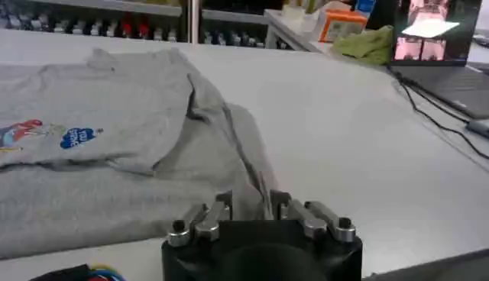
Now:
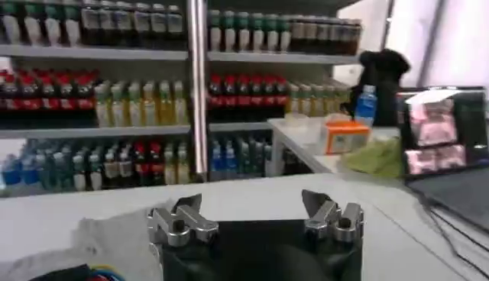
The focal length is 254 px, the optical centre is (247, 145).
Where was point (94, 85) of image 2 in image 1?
out of view
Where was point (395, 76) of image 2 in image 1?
out of view
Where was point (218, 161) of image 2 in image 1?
hidden
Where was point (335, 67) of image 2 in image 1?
out of view
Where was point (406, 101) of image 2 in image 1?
out of view
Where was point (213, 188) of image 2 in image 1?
[215, 48]
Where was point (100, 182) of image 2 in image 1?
hidden
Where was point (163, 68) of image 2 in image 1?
out of view
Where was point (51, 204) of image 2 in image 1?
[59, 38]
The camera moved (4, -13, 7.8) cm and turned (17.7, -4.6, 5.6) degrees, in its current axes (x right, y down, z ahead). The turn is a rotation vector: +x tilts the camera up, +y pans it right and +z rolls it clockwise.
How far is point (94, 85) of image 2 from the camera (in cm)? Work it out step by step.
In image 1: out of view, so can't triangulate
Depth ≈ 118.0 cm
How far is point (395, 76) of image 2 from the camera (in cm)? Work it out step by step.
In image 1: out of view, so can't triangulate
Depth ≈ 111.6 cm
